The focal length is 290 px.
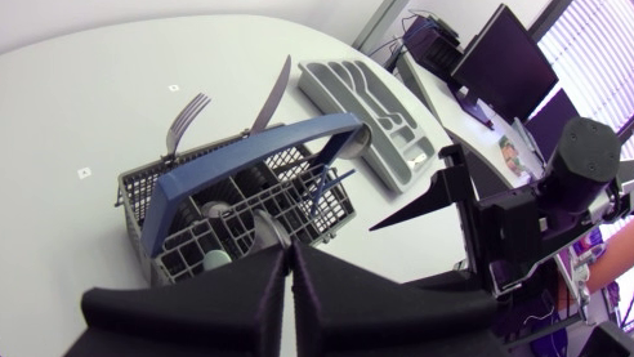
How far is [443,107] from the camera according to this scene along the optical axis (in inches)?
45.70

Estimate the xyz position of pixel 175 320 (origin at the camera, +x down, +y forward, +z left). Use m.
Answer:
(0.021, 0.036, 0.020)

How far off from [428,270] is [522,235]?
16.03 inches

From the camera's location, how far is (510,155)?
50.62 inches

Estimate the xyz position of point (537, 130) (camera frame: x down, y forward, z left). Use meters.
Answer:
(-0.275, 1.397, -1.364)

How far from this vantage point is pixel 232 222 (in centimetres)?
24.6

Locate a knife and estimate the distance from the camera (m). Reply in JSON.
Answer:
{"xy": [272, 94], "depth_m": 0.308}

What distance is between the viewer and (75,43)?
0.389 meters

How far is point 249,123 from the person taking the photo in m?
0.509

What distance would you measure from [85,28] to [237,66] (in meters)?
0.380

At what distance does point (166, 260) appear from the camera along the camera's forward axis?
20.4 cm

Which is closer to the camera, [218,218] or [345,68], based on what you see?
[218,218]

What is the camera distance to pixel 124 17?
496mm

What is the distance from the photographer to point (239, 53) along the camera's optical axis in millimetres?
621

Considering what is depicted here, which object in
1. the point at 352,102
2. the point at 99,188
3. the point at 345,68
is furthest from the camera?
the point at 345,68

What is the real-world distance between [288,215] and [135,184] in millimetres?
153

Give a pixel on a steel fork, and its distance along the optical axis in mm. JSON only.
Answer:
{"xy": [187, 114], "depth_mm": 242}

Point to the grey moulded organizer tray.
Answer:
(371, 103)

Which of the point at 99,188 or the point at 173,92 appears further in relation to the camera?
the point at 173,92

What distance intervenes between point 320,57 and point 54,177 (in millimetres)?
742
